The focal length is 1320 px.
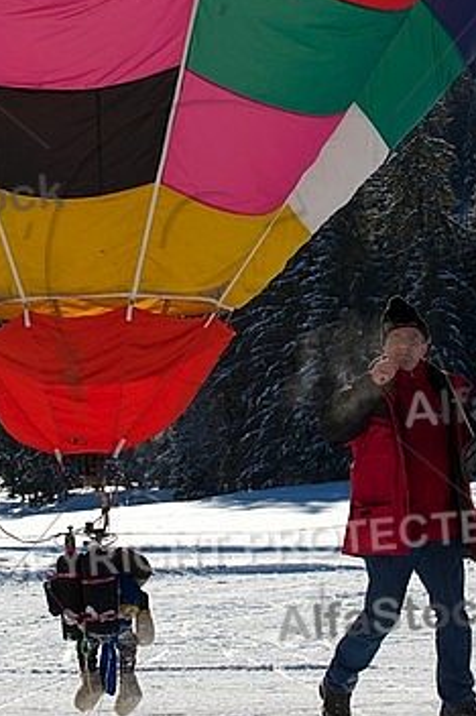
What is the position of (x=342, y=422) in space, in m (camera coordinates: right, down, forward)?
(0.36, 0.22, 4.57)

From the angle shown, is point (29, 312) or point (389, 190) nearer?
point (29, 312)

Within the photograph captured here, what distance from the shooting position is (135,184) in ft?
18.4

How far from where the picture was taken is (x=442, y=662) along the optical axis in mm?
4629

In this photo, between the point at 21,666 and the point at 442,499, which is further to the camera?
the point at 21,666

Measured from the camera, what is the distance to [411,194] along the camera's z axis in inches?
1734

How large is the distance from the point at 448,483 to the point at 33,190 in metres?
2.19

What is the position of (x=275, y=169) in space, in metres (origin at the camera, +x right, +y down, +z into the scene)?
(0.17, -0.85, 5.95)

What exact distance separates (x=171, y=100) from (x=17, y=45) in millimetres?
685

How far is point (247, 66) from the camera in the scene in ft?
18.3

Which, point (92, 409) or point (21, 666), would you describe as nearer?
point (92, 409)

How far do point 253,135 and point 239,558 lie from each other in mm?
12232

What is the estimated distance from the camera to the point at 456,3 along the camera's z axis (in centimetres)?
624

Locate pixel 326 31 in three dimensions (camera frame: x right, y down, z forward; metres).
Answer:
(0.38, -1.41, 5.68)

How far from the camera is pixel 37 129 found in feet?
17.9

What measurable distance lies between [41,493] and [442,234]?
64.3 ft

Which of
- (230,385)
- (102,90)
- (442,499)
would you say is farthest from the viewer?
(230,385)

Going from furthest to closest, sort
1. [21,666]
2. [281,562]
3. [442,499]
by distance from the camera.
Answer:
1. [281,562]
2. [21,666]
3. [442,499]

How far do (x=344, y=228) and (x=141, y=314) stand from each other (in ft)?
118

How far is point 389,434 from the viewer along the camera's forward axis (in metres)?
4.56

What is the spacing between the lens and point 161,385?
5.61 metres

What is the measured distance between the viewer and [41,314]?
5.59 metres

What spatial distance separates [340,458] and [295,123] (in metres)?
32.6
